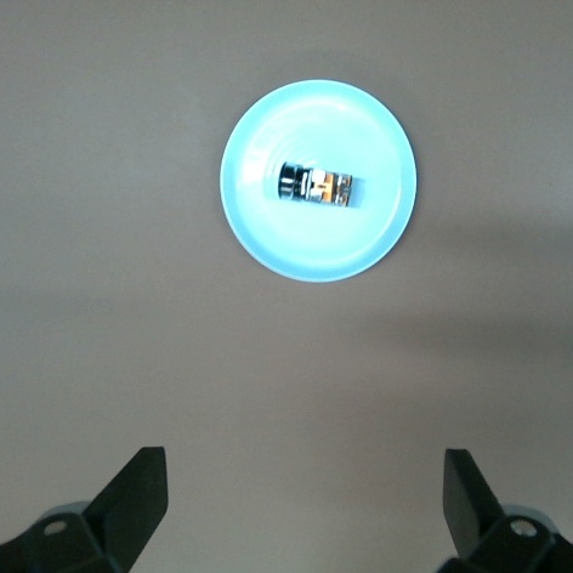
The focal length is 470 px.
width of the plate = 186 millimetres
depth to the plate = 468 millimetres
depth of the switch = 427 millimetres
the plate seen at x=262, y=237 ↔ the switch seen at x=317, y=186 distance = 80 millimetres
